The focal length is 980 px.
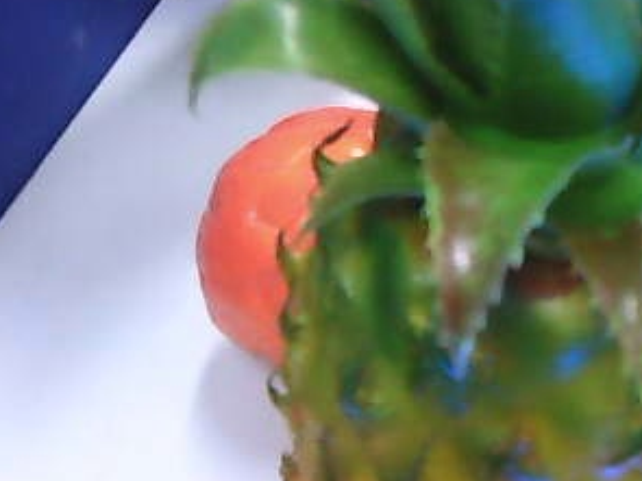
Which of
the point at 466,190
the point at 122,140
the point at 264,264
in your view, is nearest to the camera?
the point at 466,190

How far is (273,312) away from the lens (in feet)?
0.841

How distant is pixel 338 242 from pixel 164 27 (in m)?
0.356

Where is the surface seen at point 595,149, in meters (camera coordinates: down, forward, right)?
(-0.012, 0.123, 0.035)

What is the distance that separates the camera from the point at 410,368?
0.463ft

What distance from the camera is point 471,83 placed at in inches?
4.96

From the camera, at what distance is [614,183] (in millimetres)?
129

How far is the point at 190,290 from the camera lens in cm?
33.1

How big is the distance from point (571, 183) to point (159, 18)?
385 mm

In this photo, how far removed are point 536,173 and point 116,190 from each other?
11.02 inches

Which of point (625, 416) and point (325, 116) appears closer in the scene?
point (625, 416)

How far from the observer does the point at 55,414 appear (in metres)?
0.298

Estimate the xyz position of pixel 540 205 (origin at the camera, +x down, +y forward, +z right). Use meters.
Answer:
(-0.004, 0.114, 0.026)

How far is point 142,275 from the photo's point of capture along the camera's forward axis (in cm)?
34.0

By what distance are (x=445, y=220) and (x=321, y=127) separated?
0.523ft

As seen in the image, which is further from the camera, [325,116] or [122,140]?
[122,140]

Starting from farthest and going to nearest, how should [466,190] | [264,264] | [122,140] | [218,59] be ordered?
[122,140] > [264,264] > [218,59] > [466,190]

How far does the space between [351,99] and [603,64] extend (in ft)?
0.968

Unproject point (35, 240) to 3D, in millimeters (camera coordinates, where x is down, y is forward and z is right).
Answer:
(0, 362, -96)

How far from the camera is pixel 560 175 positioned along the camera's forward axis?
0.118 metres

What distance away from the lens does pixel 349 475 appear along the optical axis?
0.155 m

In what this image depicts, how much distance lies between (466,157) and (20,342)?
0.761ft
